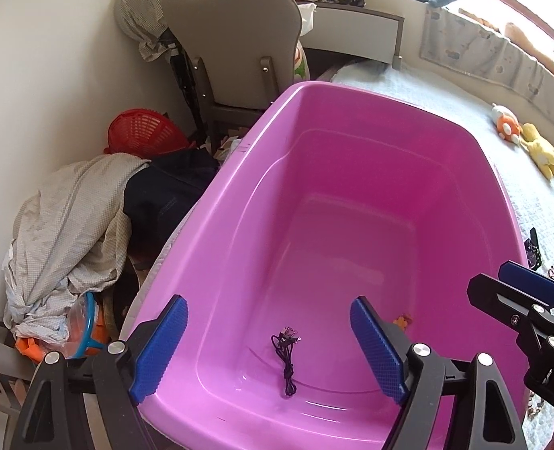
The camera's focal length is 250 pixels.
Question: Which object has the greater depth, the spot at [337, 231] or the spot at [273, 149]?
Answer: the spot at [337, 231]

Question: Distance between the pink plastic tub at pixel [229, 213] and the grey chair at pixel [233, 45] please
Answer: 26.9 inches

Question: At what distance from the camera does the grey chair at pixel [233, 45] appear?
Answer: 23.1 inches

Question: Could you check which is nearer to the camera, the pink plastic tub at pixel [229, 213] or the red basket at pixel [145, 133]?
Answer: the pink plastic tub

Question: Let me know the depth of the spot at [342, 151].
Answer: 12.8 inches

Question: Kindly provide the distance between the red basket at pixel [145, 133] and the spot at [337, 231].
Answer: 29.4 inches

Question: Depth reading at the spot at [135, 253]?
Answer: 23.3 inches

